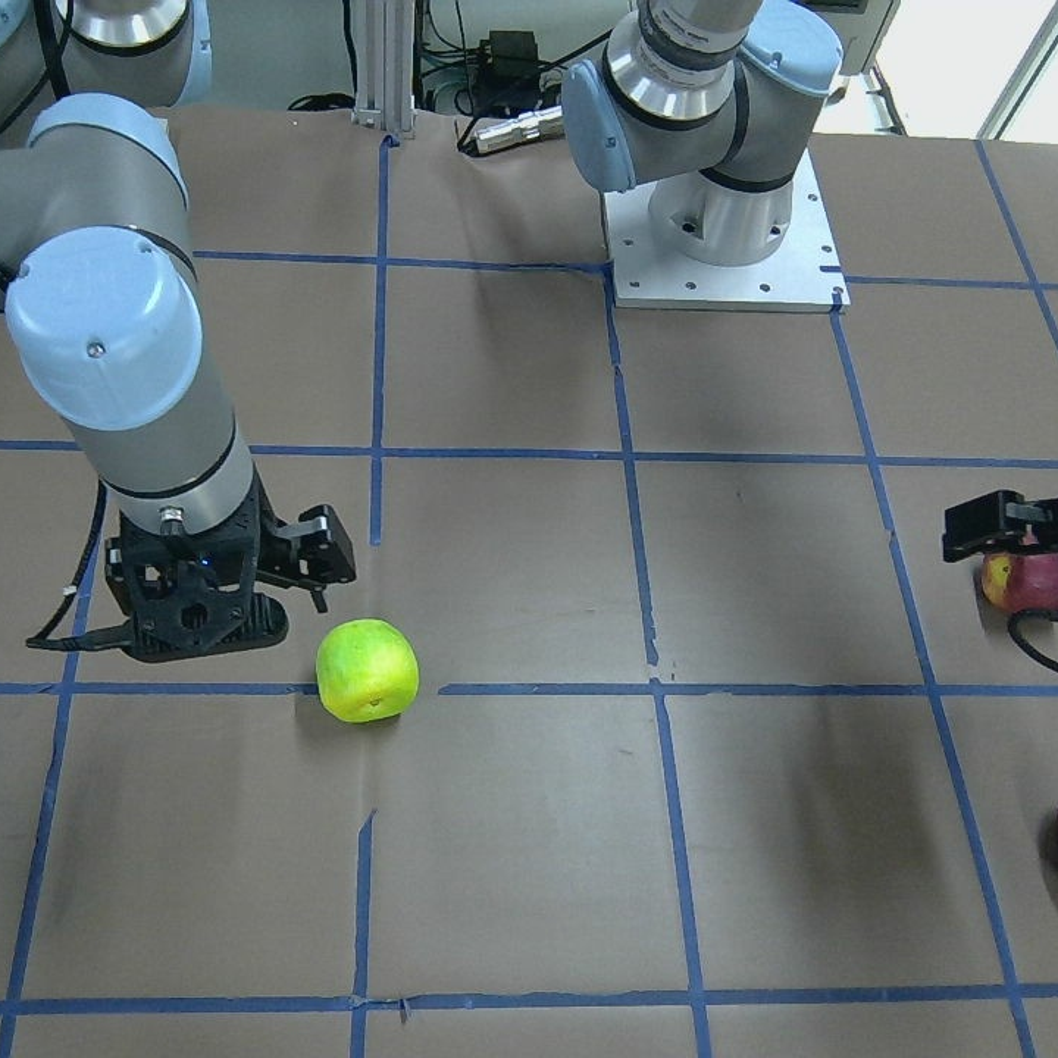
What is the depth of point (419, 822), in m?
0.801
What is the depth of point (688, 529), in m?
0.944
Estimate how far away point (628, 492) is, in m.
0.963
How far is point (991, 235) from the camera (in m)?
1.154
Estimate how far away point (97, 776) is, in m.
0.805
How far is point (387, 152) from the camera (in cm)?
116.3
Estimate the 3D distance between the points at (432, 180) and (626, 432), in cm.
39.2
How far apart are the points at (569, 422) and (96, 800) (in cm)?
54.0
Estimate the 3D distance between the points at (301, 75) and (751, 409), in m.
1.667
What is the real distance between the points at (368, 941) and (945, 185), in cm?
105.0
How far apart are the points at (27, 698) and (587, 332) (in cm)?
63.2
